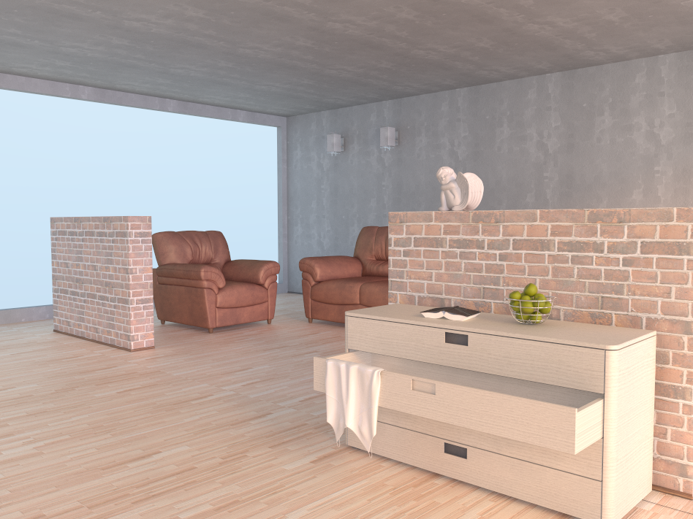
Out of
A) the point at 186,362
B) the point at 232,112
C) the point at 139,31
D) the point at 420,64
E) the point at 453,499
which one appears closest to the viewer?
the point at 453,499

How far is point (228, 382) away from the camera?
408cm

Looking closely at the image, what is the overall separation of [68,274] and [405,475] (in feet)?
13.8

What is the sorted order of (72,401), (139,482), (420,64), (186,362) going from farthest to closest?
(420,64) → (186,362) → (72,401) → (139,482)

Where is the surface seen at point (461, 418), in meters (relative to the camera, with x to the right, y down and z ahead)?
(0.39, 0.54, 2.21)

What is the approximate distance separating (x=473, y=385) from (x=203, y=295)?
12.1 feet

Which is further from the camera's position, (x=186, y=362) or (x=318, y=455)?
(x=186, y=362)

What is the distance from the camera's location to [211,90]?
719 centimetres

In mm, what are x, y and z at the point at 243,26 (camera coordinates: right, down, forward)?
(-775, -1746, 4861)

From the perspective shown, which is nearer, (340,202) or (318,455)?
(318,455)

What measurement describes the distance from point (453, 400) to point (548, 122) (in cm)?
492

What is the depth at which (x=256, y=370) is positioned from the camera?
4398mm

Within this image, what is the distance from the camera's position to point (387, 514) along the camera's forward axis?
87.8 inches

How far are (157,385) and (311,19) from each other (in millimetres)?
2769

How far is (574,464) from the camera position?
7.10 feet

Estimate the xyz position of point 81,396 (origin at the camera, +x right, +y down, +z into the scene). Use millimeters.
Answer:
(-1541, 795, 3756)

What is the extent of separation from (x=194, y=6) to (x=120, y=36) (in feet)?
3.36

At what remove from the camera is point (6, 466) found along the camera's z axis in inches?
105

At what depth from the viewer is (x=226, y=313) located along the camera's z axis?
19.5 feet

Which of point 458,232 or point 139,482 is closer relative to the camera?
point 139,482

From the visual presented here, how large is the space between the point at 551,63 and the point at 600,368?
4.62m

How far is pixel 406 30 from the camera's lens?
497 centimetres

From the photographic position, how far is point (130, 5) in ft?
14.3
